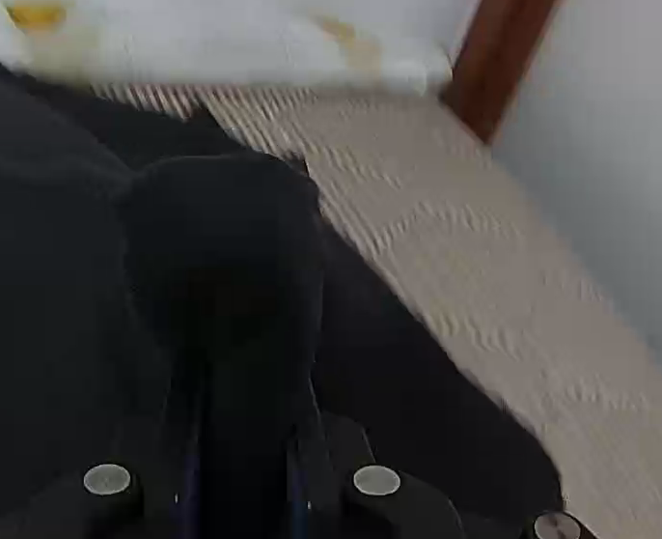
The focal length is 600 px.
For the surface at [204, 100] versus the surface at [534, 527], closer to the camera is the surface at [534, 527].
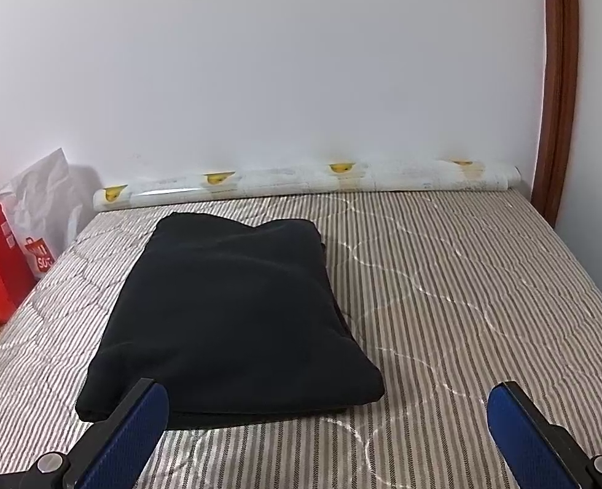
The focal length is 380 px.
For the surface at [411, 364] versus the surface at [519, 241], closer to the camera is the surface at [411, 364].
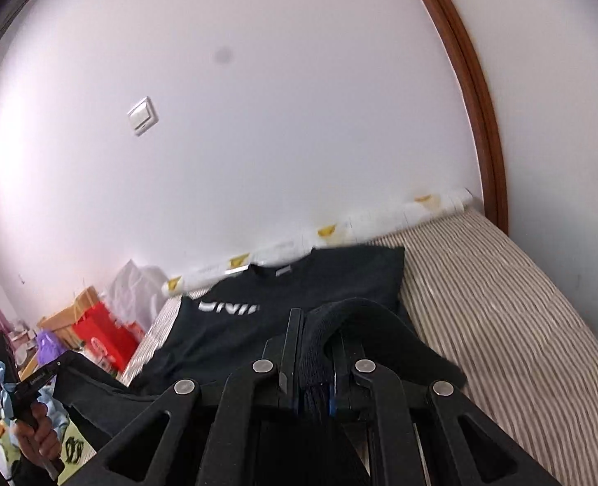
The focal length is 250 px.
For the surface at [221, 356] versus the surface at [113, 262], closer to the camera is the surface at [221, 356].
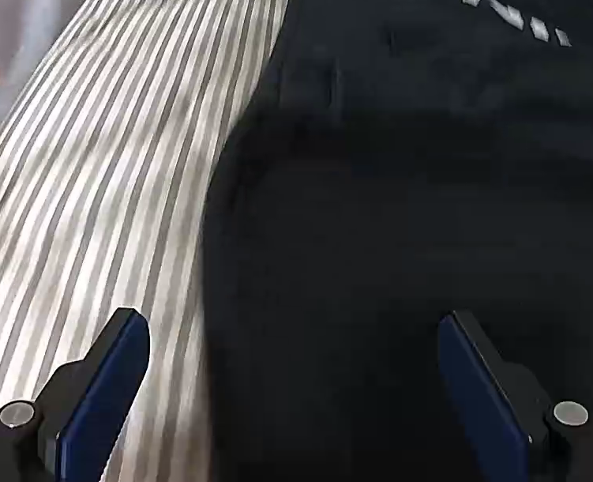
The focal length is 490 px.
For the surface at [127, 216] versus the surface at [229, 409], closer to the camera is the surface at [229, 409].
